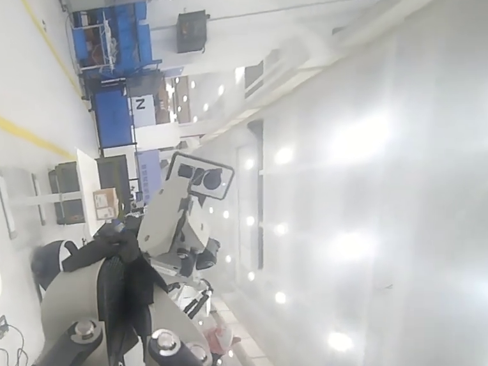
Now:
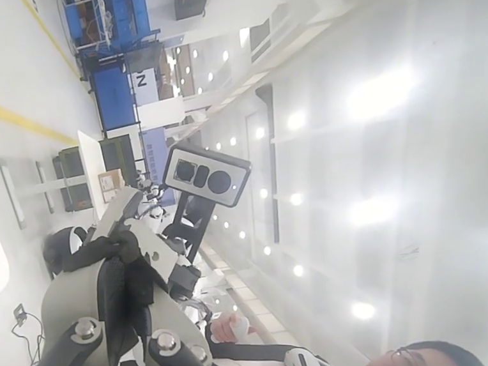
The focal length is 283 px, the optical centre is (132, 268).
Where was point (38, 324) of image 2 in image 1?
[19, 337]
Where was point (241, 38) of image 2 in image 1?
[236, 75]
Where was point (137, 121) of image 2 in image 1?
[133, 142]
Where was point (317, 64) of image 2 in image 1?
[306, 106]
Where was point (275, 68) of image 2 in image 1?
[267, 105]
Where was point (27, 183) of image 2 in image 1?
[21, 194]
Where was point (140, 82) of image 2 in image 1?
[139, 105]
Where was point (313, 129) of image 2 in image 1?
[299, 165]
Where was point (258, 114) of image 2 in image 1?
[248, 146]
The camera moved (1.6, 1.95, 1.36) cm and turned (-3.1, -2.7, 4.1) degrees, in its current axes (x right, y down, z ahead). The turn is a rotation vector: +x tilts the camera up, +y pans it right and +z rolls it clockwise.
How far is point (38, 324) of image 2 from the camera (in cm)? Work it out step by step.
In image 1: (19, 337)
Lens distortion: small
Corrected for the turn = (19, 337) rotated by (3.1, 2.7, -4.1) degrees = (40, 327)
Parallax in y = 327 - 324 = 3 px, too small to triangulate
Depth ~ 204.8 cm
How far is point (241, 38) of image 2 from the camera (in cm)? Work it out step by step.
In image 1: (236, 75)
Lens distortion: small
Corrected for the turn = (236, 75) rotated by (3.1, 2.7, -4.1) degrees = (240, 40)
Parallax in y = 40 - 38 = 2 px, too small to triangulate
Depth ~ 550.8 cm
